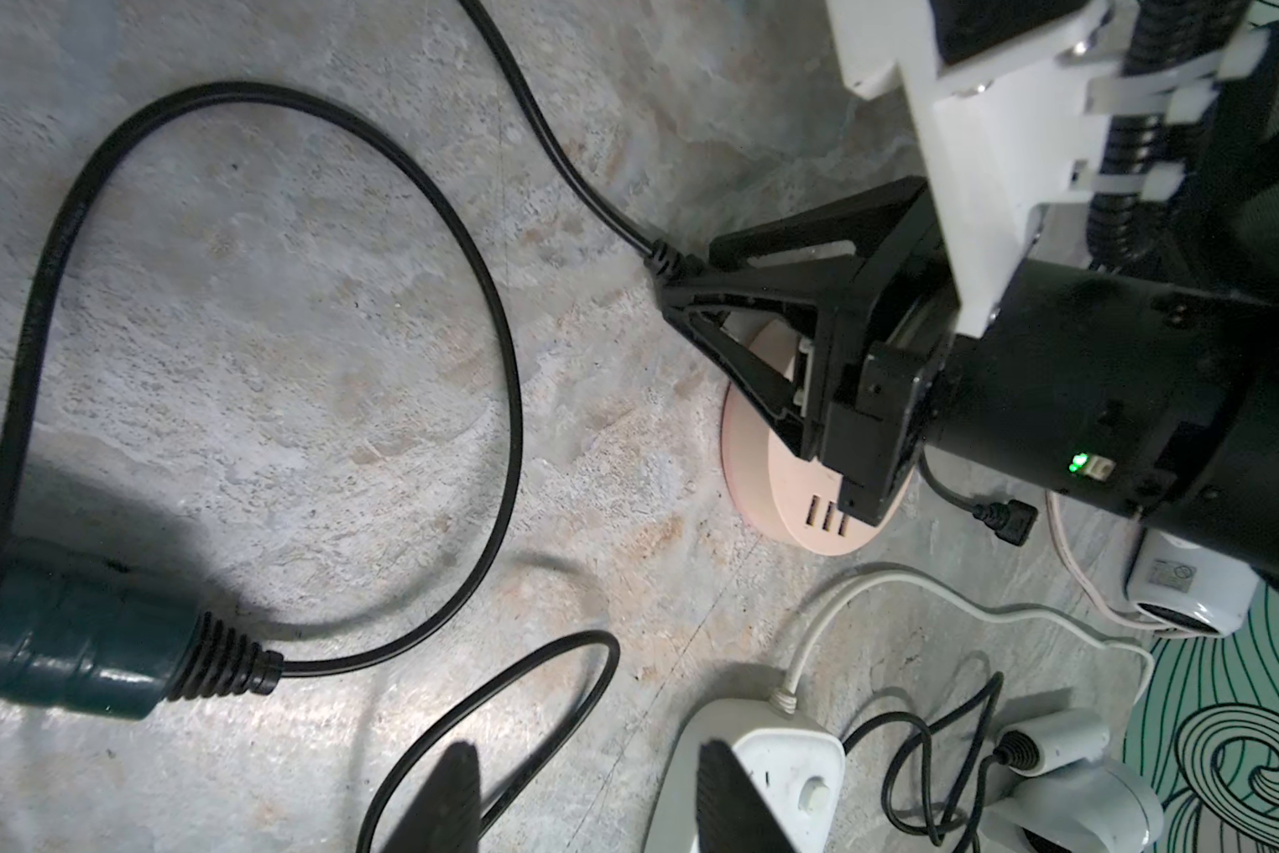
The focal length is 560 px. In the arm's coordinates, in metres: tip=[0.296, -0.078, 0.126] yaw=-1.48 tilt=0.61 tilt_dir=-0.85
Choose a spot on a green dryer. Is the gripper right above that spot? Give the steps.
Green dryer: at (7, 634)
Where the gripper would land: (421, 556)
Gap right in the picture ≈ -0.096 m
Gap up in the picture ≈ 0.009 m (as if seen from straight overhead; perspective puts the point's pixel below the landing spot)
Picture right, in the arm's axes = (cos(yaw), sin(yaw)) = (cos(-1.48), sin(-1.48)) = (0.091, -0.996)
Picture up, in the arm's axes = (-sin(yaw), cos(yaw)) = (0.996, 0.091)
Move = gap right × picture right + gap up × picture up = -0.096 × (0.091, -0.996) + 0.009 × (0.996, 0.091) = (0.000, 0.096) m
Goal = tip + move = (0.296, -0.078) + (0.000, 0.096) = (0.296, 0.018) m
Length of the move = √(0.000² + 0.096²) = 0.096 m
Lined up (within 0.02 m)? 0.096 ≥ 0.02, so no
